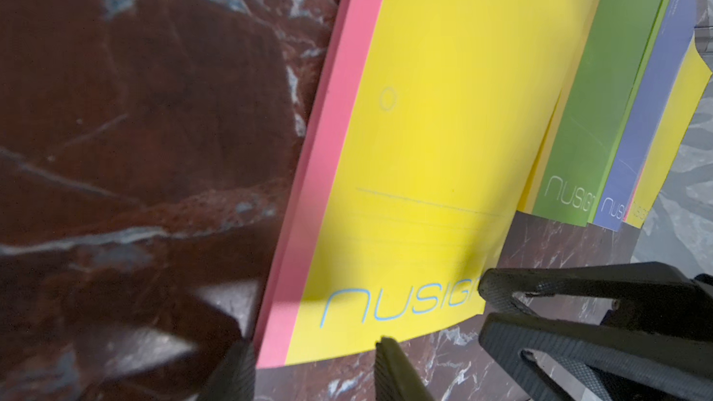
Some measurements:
### which way do i move the gripper sideways to get away from the green cover located at [589, 133]?
A) left B) right
A) left

### Could you check whether the purple notebook is right or left of the gripper in this image?
A) left B) right
B) right

### For the green cover located at [589, 133] to reach the purple notebook, which vertical direction in the image does it need to move?
A) up B) down
A) up

